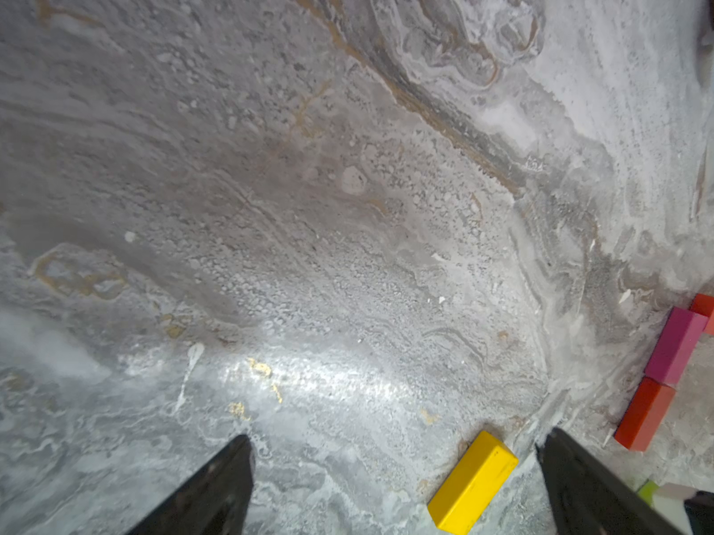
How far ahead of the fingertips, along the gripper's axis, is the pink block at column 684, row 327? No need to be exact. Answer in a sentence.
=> The pink block at column 684, row 327 is 14 centimeters ahead.
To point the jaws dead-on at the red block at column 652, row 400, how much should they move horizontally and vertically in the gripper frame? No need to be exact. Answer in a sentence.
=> In the gripper's frame, pointing the fingers straight at the red block at column 652, row 400 calls for a shift of 22 centimeters to the right and 12 centimeters down.
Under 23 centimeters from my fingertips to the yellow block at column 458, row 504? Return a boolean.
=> true
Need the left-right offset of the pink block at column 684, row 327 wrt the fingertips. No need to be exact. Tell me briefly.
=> Should be 23 centimeters to the right.
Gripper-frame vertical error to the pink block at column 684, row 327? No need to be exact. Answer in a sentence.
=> The up/down offset of the pink block at column 684, row 327 from the tool axis, in the tool frame, is 6 centimeters down.
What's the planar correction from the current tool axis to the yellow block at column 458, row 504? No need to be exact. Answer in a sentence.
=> Go 4 centimeters to the right and 11 centimeters down.
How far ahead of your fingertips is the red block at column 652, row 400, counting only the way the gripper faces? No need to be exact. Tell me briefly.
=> 12 centimeters ahead.
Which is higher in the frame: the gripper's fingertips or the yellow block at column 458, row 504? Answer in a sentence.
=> The gripper's fingertips are higher in the frame.
